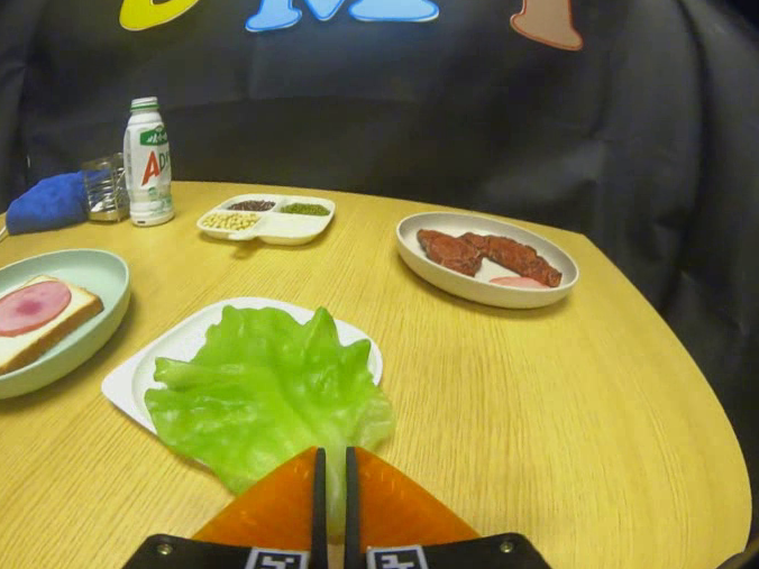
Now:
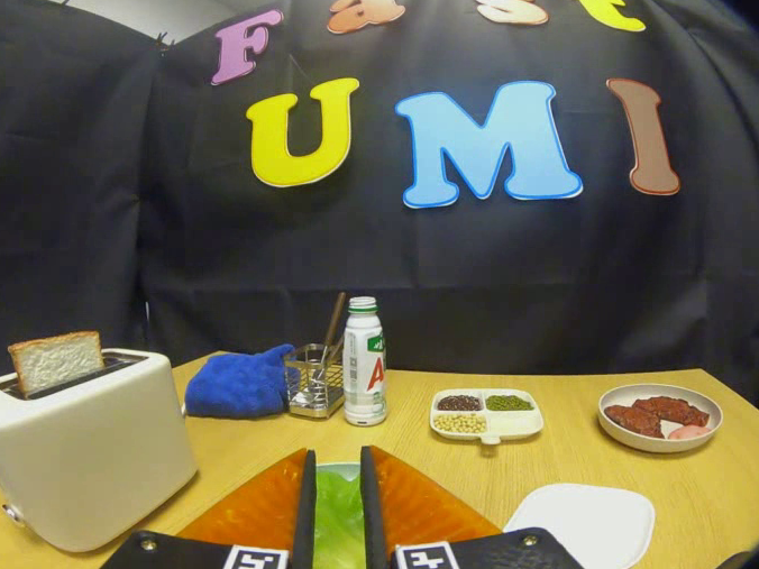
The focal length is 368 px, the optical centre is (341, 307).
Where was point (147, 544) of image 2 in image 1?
on the gripper
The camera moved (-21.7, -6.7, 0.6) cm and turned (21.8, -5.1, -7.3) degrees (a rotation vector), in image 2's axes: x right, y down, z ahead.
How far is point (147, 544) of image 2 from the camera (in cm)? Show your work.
In image 1: it moves with the camera, so can't triangulate
Estimated depth ≈ 6.0 cm
